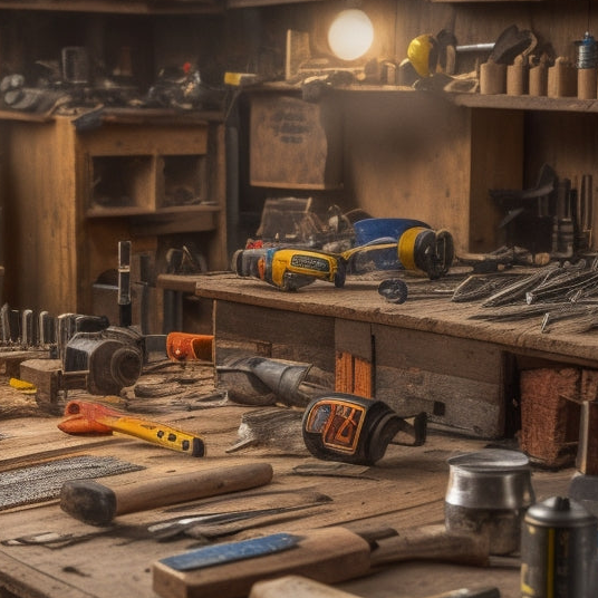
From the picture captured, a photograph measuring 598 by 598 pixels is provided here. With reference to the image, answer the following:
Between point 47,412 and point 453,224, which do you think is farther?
point 453,224

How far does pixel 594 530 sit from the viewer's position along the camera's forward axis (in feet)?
5.85

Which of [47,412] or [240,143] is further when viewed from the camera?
[240,143]

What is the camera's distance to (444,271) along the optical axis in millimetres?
3596

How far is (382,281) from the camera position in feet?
11.5

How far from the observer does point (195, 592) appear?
5.94 feet

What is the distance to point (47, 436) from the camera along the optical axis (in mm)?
2839

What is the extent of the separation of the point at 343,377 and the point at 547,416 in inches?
24.2

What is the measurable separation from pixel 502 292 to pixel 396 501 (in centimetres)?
88

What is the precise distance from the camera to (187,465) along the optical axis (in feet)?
8.56

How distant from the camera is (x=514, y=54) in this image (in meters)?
4.43

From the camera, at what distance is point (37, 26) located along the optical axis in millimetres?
5559

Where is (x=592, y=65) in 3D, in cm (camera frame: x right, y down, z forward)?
(85, -67, 397)

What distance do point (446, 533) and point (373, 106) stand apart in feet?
10.1

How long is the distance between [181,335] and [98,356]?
0.60 metres

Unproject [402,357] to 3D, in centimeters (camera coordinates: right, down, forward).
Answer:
(23, 13, 300)

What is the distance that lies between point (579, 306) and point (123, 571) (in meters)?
1.37

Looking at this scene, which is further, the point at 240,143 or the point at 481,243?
the point at 240,143

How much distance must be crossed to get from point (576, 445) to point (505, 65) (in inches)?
77.8

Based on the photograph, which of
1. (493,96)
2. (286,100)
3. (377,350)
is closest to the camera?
(377,350)

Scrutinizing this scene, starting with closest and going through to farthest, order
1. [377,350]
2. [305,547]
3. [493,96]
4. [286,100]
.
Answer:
[305,547], [377,350], [493,96], [286,100]

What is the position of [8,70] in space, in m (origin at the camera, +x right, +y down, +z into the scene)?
(-1.15, -0.90, 5.44)

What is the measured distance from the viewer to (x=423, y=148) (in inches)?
189
